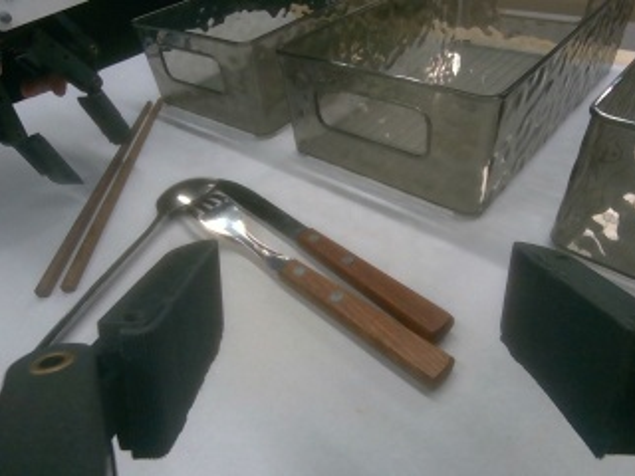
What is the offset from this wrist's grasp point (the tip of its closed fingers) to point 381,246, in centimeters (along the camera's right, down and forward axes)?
(2.7, -0.1, 13.4)

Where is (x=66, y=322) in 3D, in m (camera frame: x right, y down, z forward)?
(-0.134, 0.045, 0.231)

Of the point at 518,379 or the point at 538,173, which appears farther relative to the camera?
the point at 538,173

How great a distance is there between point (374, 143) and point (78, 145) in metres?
0.27

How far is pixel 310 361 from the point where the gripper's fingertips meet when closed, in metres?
0.10

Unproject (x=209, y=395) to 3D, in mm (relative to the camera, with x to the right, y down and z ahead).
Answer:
(-48, 70, 191)

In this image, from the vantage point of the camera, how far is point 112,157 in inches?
14.14

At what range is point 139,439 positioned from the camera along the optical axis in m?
0.07

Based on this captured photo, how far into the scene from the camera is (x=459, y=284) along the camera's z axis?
0.22m

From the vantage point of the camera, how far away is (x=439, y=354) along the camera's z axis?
0.590 feet

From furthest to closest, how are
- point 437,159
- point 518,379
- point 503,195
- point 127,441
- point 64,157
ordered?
point 64,157 > point 503,195 > point 437,159 > point 518,379 > point 127,441

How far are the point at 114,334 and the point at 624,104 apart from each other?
269mm

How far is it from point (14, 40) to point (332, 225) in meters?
0.23

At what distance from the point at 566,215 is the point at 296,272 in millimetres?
139

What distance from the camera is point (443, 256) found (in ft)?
0.77

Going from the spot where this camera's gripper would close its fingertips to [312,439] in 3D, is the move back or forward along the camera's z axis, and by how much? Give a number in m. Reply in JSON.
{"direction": "forward", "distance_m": 0.059}

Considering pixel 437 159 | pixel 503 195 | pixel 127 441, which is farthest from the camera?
pixel 503 195

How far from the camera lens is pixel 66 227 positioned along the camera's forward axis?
29.6cm

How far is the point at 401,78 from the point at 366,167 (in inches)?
2.88

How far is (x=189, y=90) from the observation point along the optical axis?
1.249 feet

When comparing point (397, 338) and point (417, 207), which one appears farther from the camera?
point (417, 207)

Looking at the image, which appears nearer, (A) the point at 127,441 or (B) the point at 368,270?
(A) the point at 127,441

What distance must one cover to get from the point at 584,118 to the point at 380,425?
0.28 meters

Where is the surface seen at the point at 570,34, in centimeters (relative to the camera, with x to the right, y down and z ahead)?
(14.9, -12.0, 25.0)

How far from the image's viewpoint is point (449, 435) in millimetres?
166

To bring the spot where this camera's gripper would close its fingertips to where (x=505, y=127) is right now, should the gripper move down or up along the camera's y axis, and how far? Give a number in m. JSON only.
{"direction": "up", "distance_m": 0.064}

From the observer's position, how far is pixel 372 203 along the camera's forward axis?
0.28 metres
